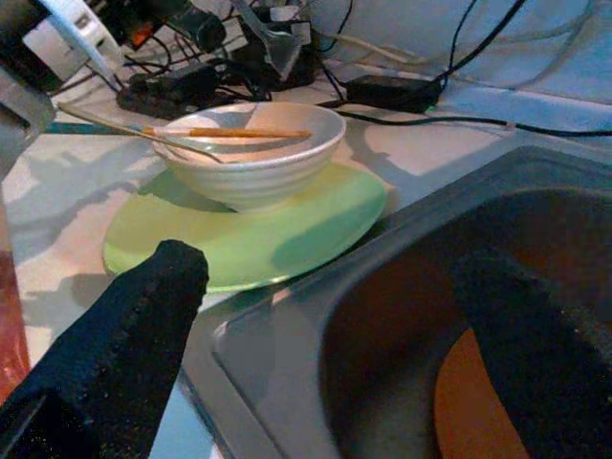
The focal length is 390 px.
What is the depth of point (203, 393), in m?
0.191
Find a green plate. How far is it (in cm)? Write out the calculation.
Position in the image: (253, 249)
Endpoints: (106, 234), (372, 223)
Size in the image = sqrt((372 - 106)**2 + (234 - 223)**2) = 266 px
Physical size ~ 20.9 cm
Depth = focal length * physical size / size in the image = 390 * 20.9 / 266 = 30.6 cm
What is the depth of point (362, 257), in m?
0.276
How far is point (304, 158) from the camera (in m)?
0.277
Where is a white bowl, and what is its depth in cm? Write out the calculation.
Position in the image: (262, 171)
Endpoints: (168, 165), (337, 147)
Size in the image = sqrt((337 - 168)**2 + (165 - 147)**2) = 170 px
Physical size ~ 12.7 cm
Depth = focal length * physical size / size in the image = 390 * 12.7 / 170 = 29.1 cm
